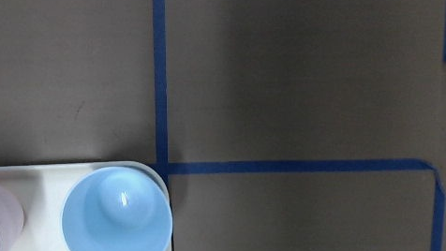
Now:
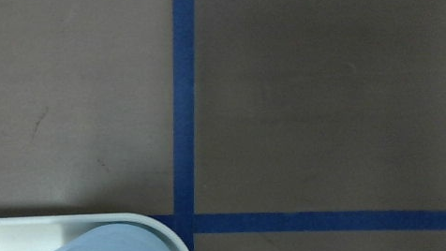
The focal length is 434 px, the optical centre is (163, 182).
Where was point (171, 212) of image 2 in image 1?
[155, 162]
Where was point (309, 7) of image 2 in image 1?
[231, 44]
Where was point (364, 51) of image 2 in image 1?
[263, 68]
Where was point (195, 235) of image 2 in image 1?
[168, 175]
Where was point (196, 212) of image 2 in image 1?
[169, 162]
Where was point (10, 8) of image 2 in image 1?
[63, 46]
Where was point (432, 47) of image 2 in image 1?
[301, 66]
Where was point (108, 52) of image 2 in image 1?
[118, 70]
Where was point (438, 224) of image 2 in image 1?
[309, 168]
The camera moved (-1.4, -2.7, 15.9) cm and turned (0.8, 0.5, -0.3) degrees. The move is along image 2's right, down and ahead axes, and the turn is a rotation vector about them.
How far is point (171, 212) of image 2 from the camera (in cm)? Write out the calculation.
Same point in image 1: (155, 162)
Lens distortion: small
Without the rotation = (155, 162) rotated by (-0.8, -0.5, 0.3) degrees = (151, 168)
Shift in y = 168 - 212 = -44 px
Pixels from centre = 168 - 182 = -14 px
Depth = (focal length * move down - pixels from centre * move ahead) / shift = (434 * (-2.7) - (-14) * 15.9) / (-44) = (-1171.8 - (-222.6)) / (-44) = -949.2 / (-44) = 21.6 cm
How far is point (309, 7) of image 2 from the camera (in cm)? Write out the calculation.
Same point in image 1: (231, 44)
Lens distortion: small
Without the rotation = (231, 44) rotated by (-0.8, -0.5, 0.3) degrees = (228, 51)
Shift in x = 228 - 309 = -81 px
Pixels from centre = 228 - 163 = 65 px
Depth = (focal length * move right - pixels from centre * move ahead) / shift = (434 * (-1.4) - 65 * 15.9) / (-81) = (-607.6 - 1033.5) / (-81) = -1641.1 / (-81) = 20.3 cm
